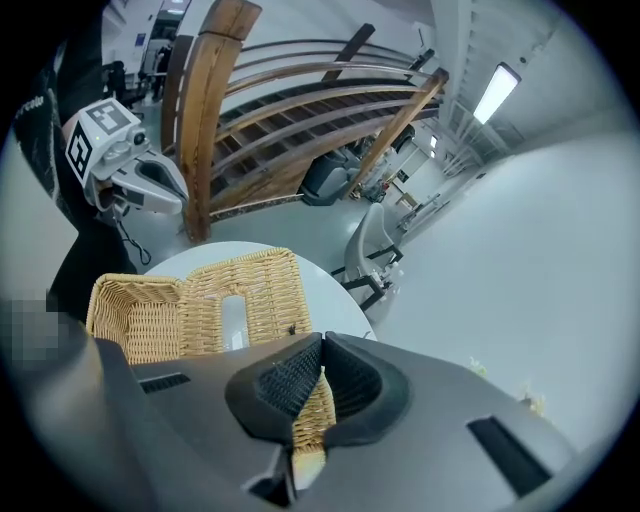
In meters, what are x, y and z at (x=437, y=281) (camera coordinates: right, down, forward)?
(0.649, 0.131, 0.756)

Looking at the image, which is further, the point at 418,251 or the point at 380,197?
the point at 380,197

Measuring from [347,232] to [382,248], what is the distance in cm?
101.8

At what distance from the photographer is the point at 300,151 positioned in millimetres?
1125

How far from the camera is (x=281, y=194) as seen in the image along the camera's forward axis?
1473mm

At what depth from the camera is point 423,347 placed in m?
0.467

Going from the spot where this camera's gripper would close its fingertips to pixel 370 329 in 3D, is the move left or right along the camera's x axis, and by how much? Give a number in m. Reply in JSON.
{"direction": "right", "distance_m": 0.116}

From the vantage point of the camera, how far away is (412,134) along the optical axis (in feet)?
7.495

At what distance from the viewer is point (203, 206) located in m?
0.720

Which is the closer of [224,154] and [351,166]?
[224,154]

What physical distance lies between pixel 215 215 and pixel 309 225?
94.9cm

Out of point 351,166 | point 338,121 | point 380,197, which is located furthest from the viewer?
point 380,197

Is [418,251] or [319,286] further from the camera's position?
[418,251]

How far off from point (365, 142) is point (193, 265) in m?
2.653

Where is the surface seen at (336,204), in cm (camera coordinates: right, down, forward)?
(17.9, -83.0, 223.9)

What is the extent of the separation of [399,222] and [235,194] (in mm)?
3374

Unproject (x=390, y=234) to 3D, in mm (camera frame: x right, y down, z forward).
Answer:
(1265, -468, 2773)

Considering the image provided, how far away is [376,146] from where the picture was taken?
1.714m

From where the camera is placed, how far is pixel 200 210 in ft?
2.380

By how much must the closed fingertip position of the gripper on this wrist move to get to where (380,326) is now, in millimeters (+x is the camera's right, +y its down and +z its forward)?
(332, 343, 711)

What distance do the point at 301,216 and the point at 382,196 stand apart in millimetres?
2396

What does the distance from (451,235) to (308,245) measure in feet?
4.317

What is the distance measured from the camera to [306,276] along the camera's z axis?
1.097 ft

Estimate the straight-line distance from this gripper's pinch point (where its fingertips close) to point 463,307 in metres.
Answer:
0.662

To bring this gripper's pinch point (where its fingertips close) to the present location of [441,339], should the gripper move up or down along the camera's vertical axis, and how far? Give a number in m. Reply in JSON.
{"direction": "down", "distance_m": 0.237}

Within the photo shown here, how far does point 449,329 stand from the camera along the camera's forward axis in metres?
0.434

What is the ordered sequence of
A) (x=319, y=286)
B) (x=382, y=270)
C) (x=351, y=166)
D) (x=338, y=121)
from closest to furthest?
(x=319, y=286), (x=382, y=270), (x=338, y=121), (x=351, y=166)
